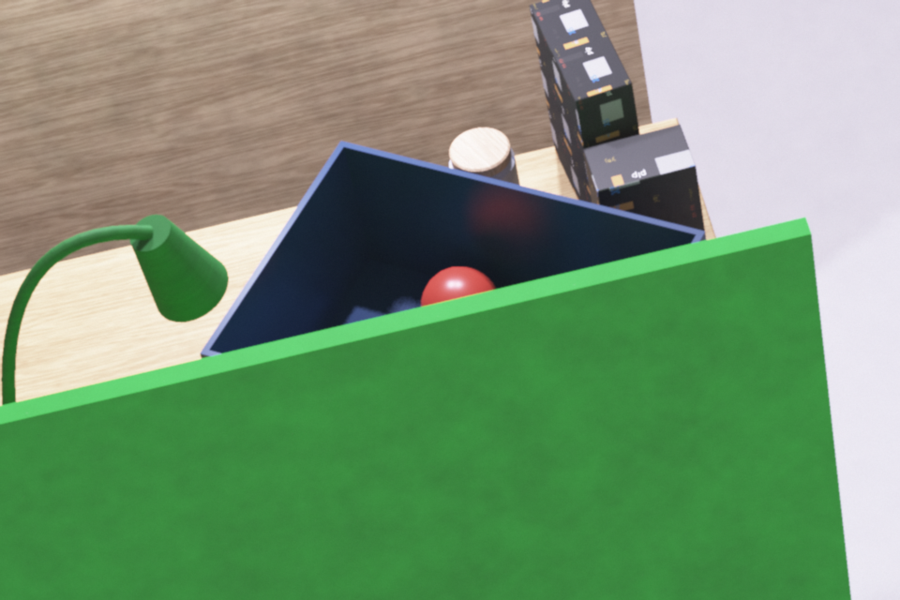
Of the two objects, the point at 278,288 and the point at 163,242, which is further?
the point at 278,288

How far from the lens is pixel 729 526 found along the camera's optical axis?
10.800ft

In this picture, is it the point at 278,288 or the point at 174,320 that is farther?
the point at 278,288

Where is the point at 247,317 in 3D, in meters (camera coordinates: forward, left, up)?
(3.610, 0.198, -0.017)

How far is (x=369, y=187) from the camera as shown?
374.4 cm

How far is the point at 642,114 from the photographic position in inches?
172.06

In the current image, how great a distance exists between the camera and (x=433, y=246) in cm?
376.9

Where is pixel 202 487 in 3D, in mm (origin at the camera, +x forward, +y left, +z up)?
(3130, 210, -159)

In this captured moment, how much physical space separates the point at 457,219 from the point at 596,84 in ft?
0.65

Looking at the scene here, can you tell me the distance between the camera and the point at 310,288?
3724 mm

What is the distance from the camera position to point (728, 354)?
10.265ft

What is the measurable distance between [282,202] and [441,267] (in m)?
0.61

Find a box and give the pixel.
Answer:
(581, 84)

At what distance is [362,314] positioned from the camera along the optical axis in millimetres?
3785

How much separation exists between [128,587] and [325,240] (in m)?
0.63

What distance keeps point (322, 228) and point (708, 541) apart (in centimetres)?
61.8

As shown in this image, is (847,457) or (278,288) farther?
(847,457)

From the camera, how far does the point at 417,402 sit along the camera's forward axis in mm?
3102
